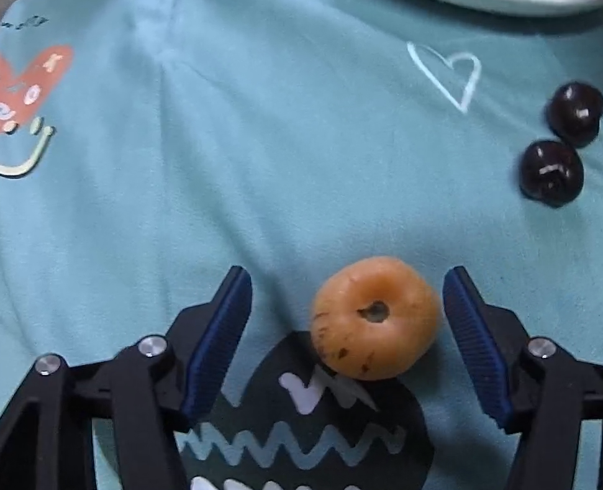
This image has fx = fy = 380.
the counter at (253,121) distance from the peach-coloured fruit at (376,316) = 11.6 cm
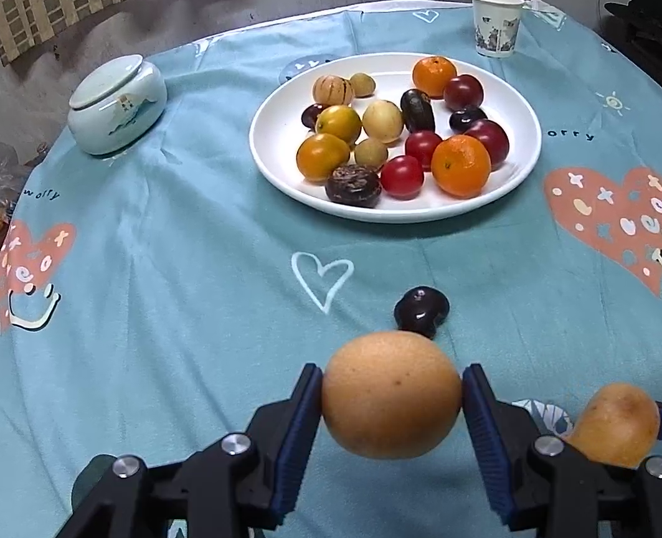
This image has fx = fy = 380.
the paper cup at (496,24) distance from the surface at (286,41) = 29.5 cm
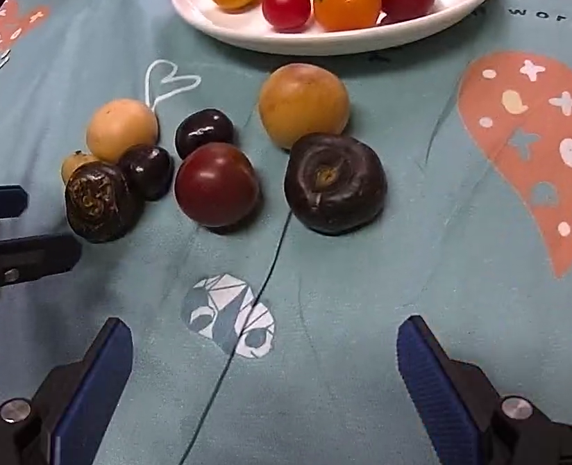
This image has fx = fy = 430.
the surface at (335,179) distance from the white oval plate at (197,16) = 16.5 cm
